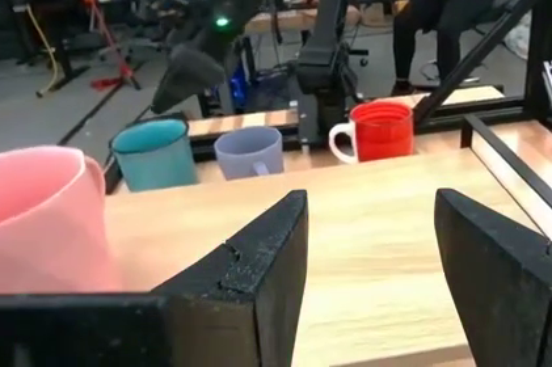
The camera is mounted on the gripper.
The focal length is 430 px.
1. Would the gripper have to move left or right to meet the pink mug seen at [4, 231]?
left
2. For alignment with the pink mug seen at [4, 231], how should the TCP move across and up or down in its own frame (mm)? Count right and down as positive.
-146, 41
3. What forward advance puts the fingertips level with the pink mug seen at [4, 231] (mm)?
52
